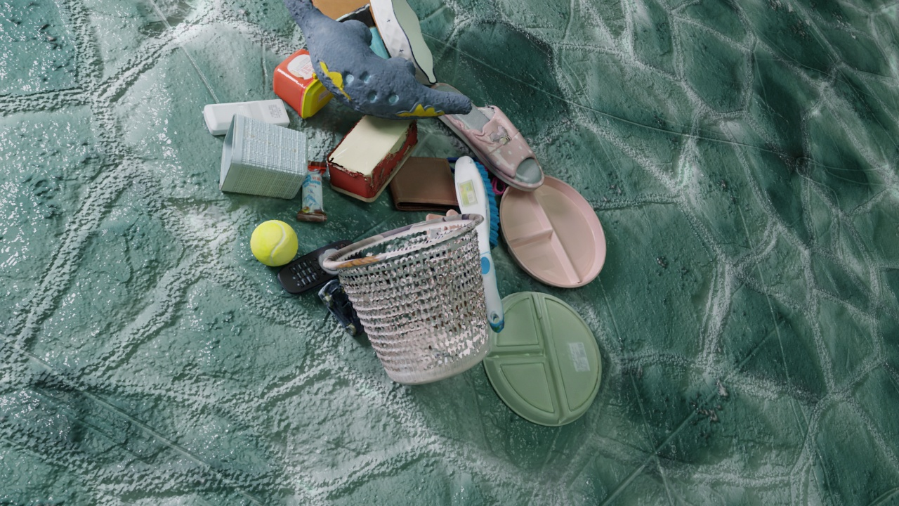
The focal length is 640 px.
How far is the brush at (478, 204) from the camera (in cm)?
105.2
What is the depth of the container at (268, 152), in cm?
95.3
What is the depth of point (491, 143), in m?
1.143
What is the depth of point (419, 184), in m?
1.080
